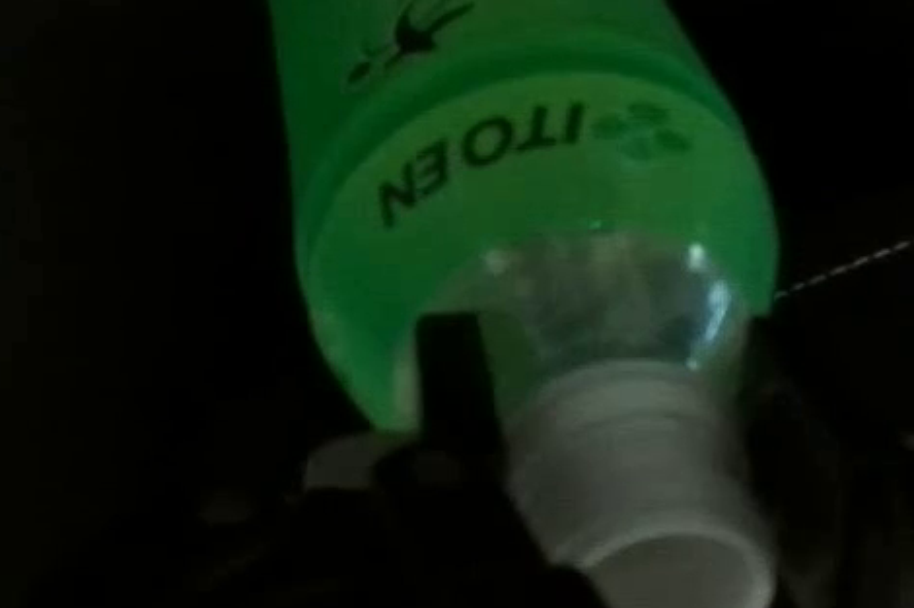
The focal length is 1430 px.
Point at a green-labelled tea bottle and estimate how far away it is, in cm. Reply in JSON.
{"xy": [533, 193], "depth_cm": 17.1}
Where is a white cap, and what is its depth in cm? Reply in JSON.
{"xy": [627, 459], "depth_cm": 14.8}
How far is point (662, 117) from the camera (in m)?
0.175
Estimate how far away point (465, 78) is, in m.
0.182
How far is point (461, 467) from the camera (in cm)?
12.7
